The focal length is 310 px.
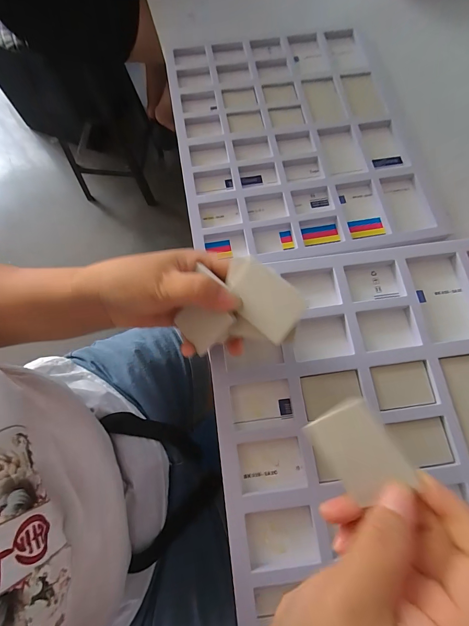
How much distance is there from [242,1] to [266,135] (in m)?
0.42

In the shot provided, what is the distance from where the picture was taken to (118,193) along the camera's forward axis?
1296 millimetres

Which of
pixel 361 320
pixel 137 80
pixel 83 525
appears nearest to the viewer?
pixel 83 525

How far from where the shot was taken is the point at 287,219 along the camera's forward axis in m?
0.42

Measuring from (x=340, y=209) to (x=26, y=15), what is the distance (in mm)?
1004

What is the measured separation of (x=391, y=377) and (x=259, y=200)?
0.29 meters

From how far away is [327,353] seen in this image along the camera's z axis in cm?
28.6

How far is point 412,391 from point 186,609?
0.35 meters

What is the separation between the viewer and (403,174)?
1.504ft

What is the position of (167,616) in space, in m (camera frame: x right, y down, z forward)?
(-0.075, 0.341, 0.341)

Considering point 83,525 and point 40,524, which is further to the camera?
point 83,525

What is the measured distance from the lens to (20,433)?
19.7cm

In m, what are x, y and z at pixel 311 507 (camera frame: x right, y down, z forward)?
(0.062, 0.158, 0.247)

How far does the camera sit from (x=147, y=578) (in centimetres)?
30.7

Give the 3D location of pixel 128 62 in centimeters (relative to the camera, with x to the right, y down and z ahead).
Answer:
(-29.2, -68.9, 86.0)

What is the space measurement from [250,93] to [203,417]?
524 mm

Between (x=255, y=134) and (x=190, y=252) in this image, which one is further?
(x=255, y=134)

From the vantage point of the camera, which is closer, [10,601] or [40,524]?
[10,601]

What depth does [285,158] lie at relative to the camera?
1.505ft

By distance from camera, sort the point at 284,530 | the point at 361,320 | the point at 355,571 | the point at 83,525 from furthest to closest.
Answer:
the point at 361,320 → the point at 284,530 → the point at 83,525 → the point at 355,571

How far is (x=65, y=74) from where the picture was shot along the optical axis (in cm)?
106.1

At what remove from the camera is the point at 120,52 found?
0.90m
